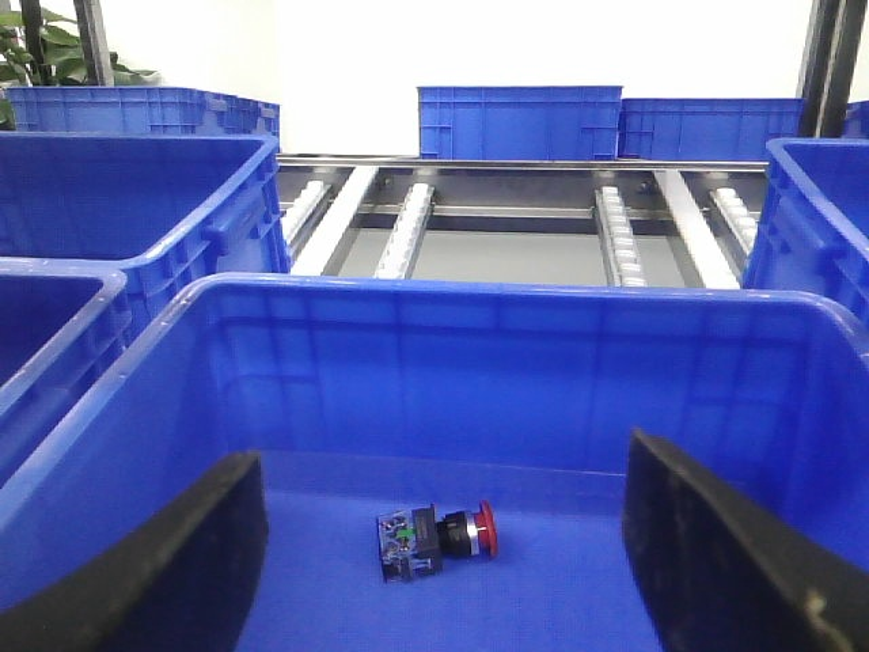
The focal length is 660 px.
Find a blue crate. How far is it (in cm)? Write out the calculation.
Pixel: (490, 122)
Edge pixels: (420, 123), (617, 123)
Span in pixels = 617 - 420 = 197 px
True span: about 39.1 cm
Depth = focal length * true span / span in pixels = 660 * 39.1 / 197 = 131.0 cm
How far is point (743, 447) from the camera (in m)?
0.47
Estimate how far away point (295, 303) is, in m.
0.46
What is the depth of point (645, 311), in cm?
42.7
